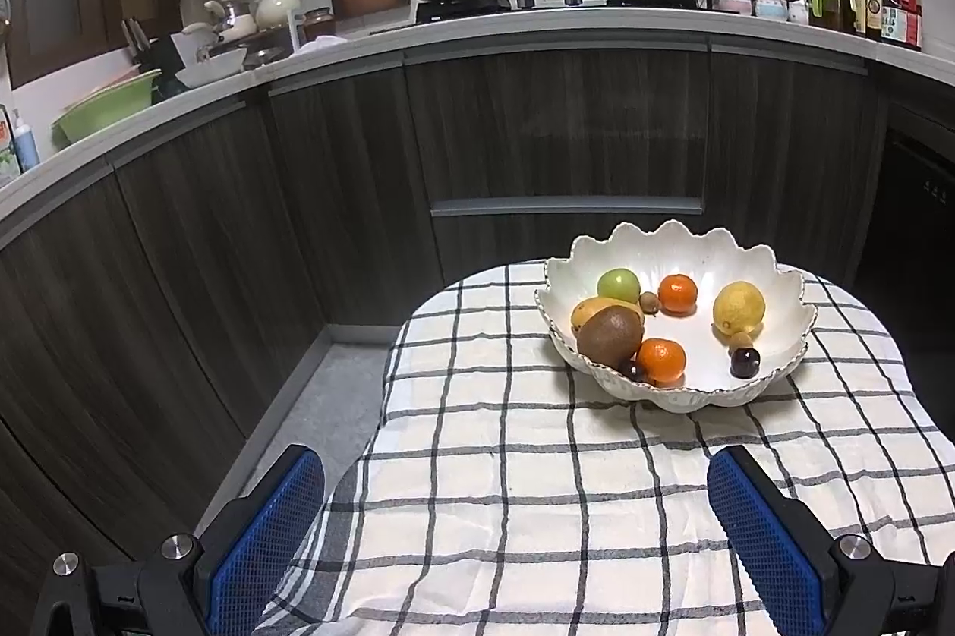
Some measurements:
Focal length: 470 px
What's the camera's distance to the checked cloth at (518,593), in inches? 11.0 in
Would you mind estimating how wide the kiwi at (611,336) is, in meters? 0.059 m
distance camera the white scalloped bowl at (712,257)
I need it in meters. 0.534 m
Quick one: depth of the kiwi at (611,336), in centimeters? 40.5 cm
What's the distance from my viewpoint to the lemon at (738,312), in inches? 17.0 in
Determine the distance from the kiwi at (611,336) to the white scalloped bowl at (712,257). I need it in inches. 8.7 in
